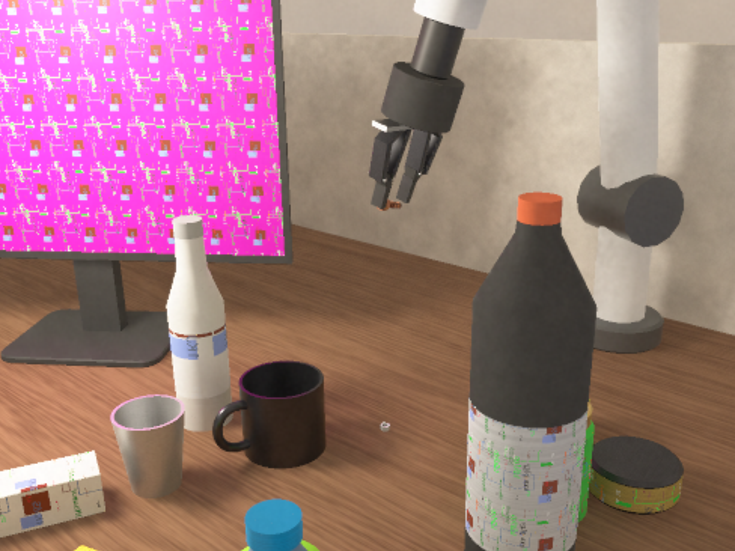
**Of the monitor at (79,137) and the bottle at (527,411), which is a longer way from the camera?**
monitor

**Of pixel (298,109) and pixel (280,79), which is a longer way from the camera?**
pixel (298,109)

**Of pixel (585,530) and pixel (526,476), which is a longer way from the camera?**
pixel (585,530)

